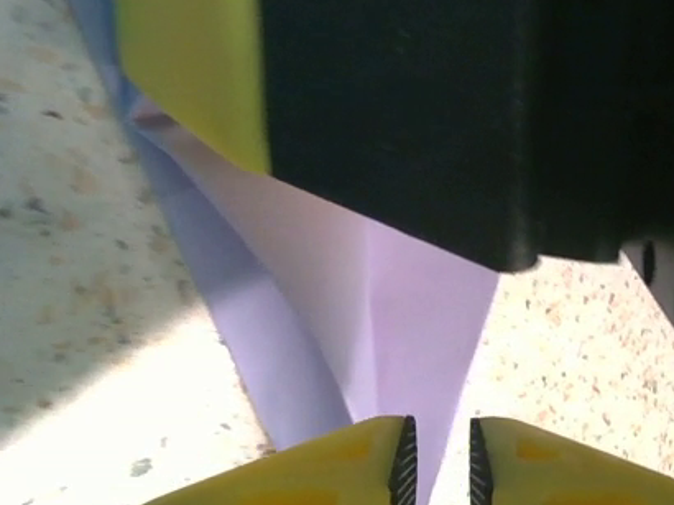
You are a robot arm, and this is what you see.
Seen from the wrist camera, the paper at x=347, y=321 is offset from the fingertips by 2 centimeters to the left.
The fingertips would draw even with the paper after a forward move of 4 centimeters.
